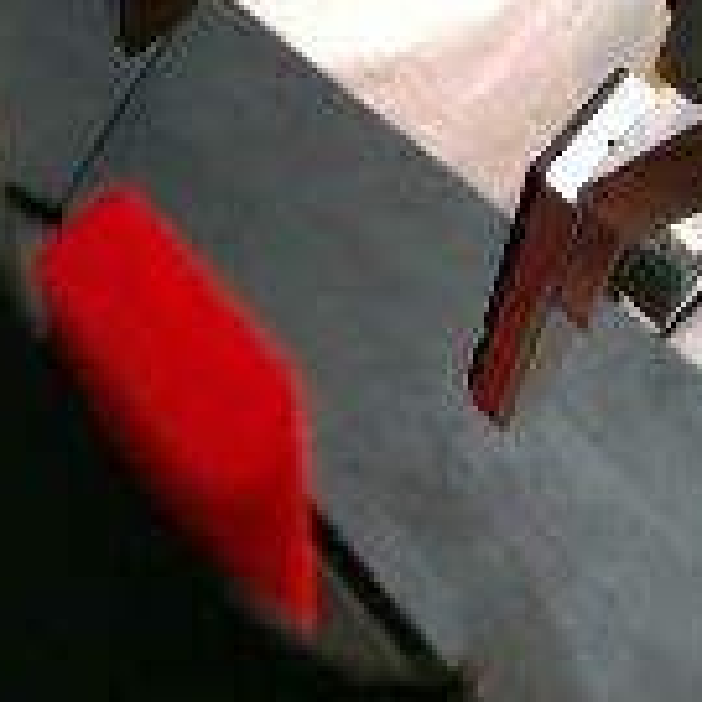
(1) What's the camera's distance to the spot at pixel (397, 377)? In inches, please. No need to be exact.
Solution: Approx. 16 inches
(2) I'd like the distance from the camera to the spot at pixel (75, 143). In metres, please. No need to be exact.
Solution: Approx. 0.46 metres
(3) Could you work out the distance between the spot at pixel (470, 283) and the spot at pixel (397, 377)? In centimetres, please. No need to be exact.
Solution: Approx. 7 centimetres
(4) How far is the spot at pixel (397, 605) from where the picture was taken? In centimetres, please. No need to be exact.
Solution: Approx. 34 centimetres
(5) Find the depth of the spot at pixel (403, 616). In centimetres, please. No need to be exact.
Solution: Approx. 34 centimetres
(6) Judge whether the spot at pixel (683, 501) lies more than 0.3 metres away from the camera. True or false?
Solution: True
